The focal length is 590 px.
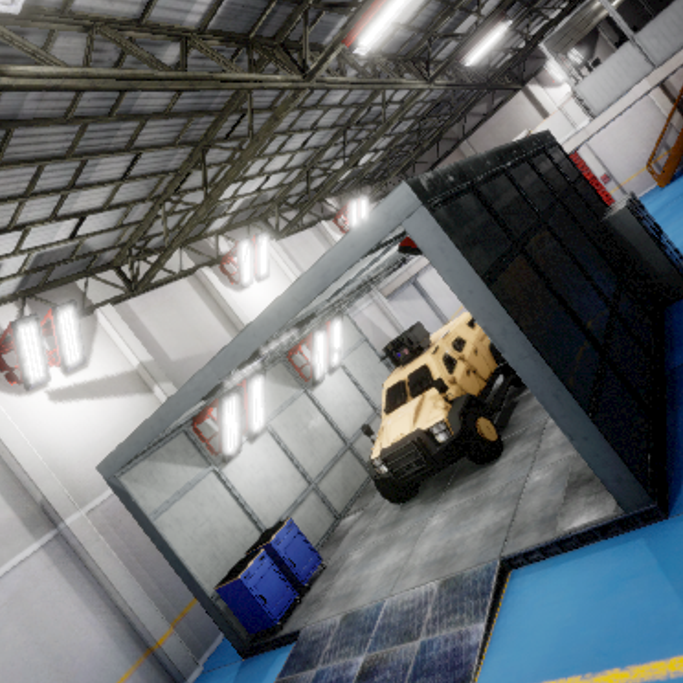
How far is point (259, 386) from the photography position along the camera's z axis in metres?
13.0

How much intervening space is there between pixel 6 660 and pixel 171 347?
27.0ft

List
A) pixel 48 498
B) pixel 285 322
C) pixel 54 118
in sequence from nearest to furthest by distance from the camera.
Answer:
pixel 285 322 → pixel 54 118 → pixel 48 498

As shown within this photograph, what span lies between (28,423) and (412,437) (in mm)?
8065

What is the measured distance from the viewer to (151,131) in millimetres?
11609

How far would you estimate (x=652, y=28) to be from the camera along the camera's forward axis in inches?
718

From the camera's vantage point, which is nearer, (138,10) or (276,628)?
(138,10)

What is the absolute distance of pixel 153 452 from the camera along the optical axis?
450 inches

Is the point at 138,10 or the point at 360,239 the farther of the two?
the point at 138,10

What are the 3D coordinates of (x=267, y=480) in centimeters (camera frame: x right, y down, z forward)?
(-170, 313, 1306)

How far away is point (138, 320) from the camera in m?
15.6

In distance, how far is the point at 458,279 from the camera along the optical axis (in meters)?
6.45

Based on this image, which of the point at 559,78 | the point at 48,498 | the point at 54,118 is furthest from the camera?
the point at 559,78

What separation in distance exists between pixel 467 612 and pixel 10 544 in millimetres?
8601

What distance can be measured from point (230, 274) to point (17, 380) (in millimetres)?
8169

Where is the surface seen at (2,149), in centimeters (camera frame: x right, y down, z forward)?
(-524, -295, 885)

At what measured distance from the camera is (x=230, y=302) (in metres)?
18.2

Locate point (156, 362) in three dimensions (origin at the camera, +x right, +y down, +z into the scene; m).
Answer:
(-4.93, 0.57, 15.31)

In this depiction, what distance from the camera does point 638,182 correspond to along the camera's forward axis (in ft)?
99.0

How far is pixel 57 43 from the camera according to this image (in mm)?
7932

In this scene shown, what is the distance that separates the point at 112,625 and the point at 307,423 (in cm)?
626

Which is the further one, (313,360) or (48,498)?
(313,360)

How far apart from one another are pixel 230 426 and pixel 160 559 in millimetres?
3367
